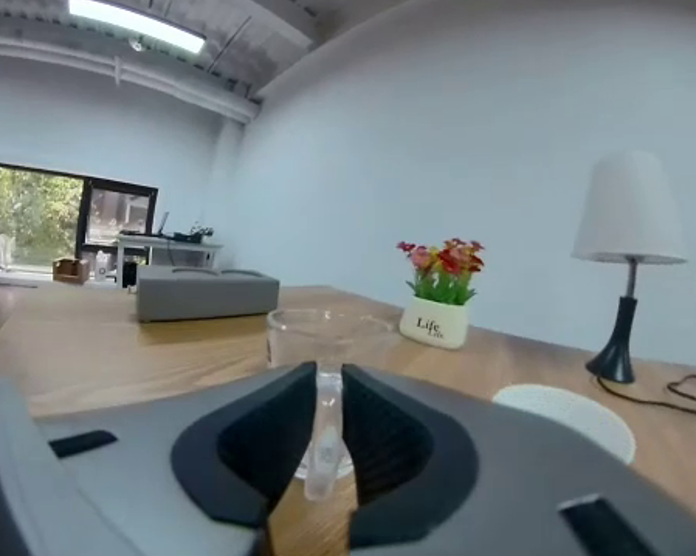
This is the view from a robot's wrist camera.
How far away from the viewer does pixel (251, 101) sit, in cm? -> About 233 cm.
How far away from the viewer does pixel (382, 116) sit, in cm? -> About 125 cm.
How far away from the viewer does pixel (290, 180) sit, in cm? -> About 182 cm.
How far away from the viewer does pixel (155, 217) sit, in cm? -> About 243 cm.
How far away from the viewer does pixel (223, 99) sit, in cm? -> About 210 cm.
